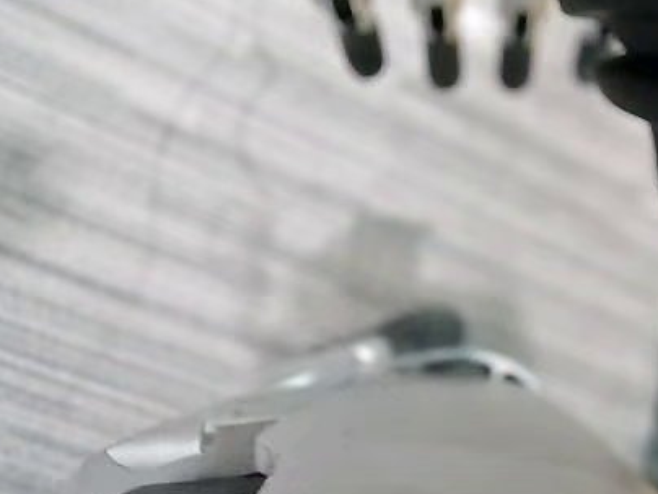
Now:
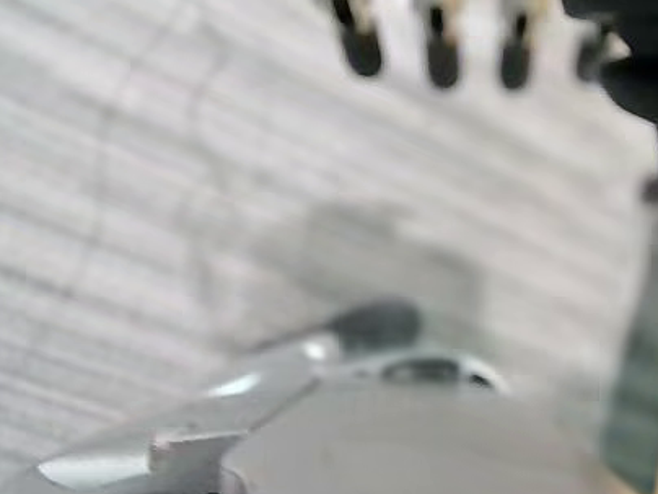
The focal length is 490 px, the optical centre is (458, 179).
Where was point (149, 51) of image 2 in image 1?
[204, 72]
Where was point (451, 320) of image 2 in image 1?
[494, 327]
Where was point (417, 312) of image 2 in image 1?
[459, 318]
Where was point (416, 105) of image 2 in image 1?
[453, 115]
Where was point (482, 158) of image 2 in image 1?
[519, 166]
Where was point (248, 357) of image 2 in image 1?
[298, 361]
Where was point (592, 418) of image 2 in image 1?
[636, 426]
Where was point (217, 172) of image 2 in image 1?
[267, 184]
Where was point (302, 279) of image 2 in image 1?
[347, 286]
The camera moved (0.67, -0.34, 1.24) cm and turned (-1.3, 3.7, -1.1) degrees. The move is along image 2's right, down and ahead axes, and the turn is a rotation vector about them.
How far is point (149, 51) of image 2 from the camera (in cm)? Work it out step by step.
Match in image 1: (204, 72)
Lens distortion: small
Without the rotation = (204, 72) rotated by (1.3, -3.7, 1.1) degrees = (163, 51)
Disparity in x = 163 - 149 = 14 px
Pixels from centre = 163 - 458 = -295 px
Depth = (focal length * move right - pixels from centre * move ahead) / disparity = (490 * 0.67 - (-295) * 1.24) / 14 = (328.3 - (-365.8)) / 14 = 694.1 / 14 = 49.6 cm
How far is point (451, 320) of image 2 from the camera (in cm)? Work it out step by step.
Match in image 1: (494, 327)
Lens distortion: small
Without the rotation = (494, 327) rotated by (1.3, -3.7, 1.1) degrees = (459, 315)
Disparity in x = 459 - 451 = 8 px, too small to triangulate
Depth: about 55.4 cm
